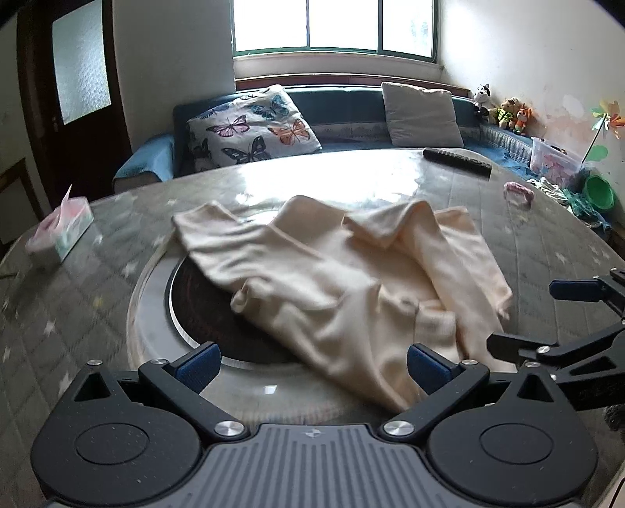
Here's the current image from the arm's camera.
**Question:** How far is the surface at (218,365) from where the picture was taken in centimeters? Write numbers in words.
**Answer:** Thirteen centimetres.

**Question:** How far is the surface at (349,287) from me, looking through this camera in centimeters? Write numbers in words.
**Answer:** Twenty-four centimetres.

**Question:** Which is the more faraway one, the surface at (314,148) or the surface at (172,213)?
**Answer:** The surface at (314,148).

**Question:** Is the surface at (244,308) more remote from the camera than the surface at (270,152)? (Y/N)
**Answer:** N.

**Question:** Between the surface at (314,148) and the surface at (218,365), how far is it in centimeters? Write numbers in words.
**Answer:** One hundred fifty-five centimetres.

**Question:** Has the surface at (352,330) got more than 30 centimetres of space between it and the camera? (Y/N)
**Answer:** N.

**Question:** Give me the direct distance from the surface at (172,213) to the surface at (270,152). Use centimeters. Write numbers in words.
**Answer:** One hundred ten centimetres.

